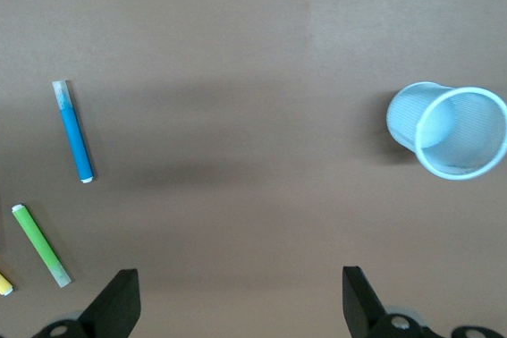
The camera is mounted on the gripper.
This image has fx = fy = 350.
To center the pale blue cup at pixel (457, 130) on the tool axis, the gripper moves 23.6 centimeters right and 5.4 centimeters up.
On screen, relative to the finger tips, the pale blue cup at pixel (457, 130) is higher.
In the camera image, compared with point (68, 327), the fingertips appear higher.
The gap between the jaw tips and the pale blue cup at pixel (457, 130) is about 34.1 centimeters.
